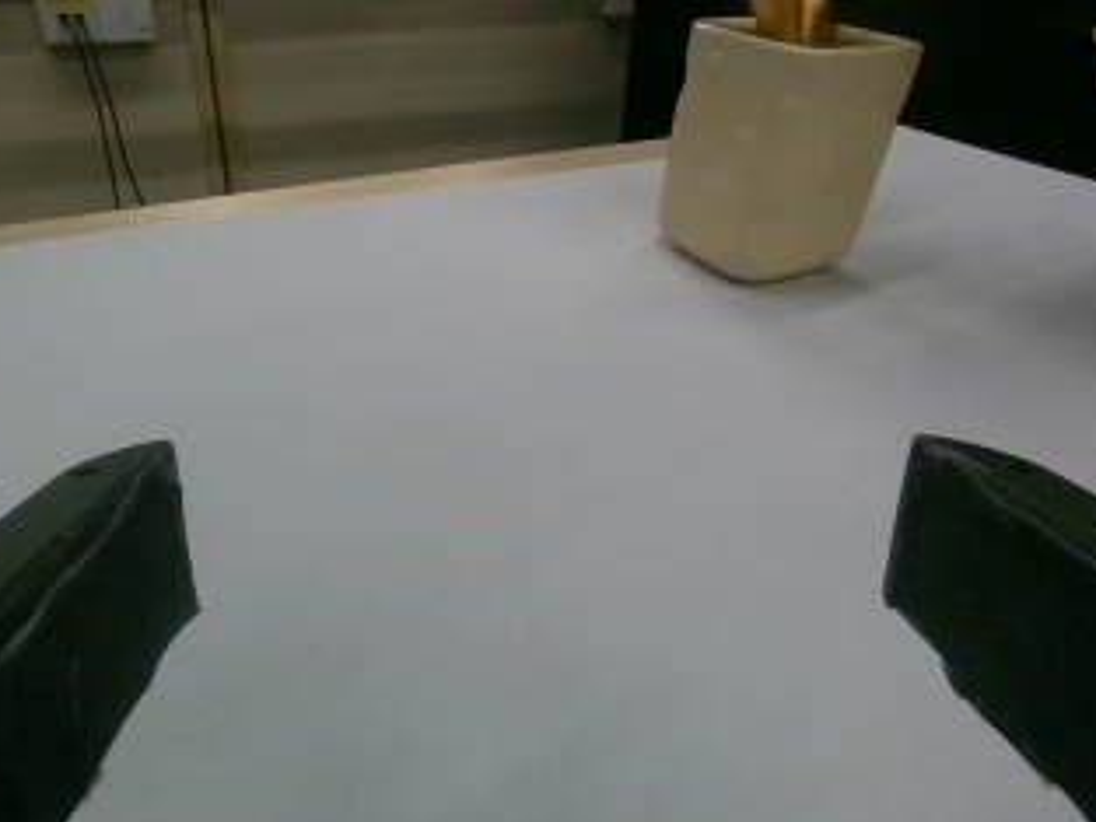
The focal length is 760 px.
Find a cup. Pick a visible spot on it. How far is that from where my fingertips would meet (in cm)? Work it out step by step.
Where the fingertips would meet: pixel (527, 470), depth ≈ 11.4 cm
Cup: pixel (789, 110), depth ≈ 32.4 cm
Forward = object depth − fingertip depth = 32.4 − 11.4 = 21.0 cm
Right of the fingertips ≈ 13.0 cm
Down from the fingertips ≈ -14.1 cm
Total distance = √(forward² + right² + down²) = √(21.0² + 13.0² + (-14.1)²) = 28.4 cm
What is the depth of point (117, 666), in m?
0.075
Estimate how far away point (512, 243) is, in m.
0.408
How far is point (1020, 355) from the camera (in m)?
0.331
